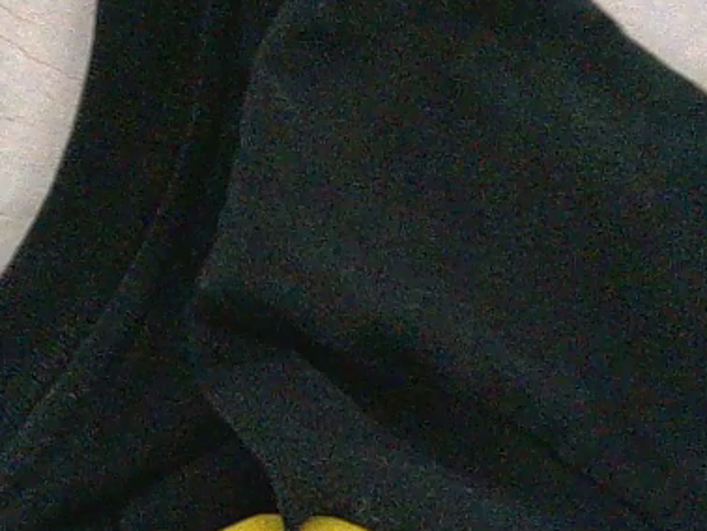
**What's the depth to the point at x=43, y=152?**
The point at x=43, y=152 sits about 13.3 cm away.

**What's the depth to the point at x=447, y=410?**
The point at x=447, y=410 sits about 13.0 cm away.

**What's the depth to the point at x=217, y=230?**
The point at x=217, y=230 sits about 12.5 cm away.

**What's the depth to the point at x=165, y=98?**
The point at x=165, y=98 sits about 12.8 cm away.

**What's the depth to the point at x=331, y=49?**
The point at x=331, y=49 sits about 12.8 cm away.

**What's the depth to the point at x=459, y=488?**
The point at x=459, y=488 sits about 12.3 cm away.

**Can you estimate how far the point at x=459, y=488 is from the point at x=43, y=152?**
About 9.6 cm apart.

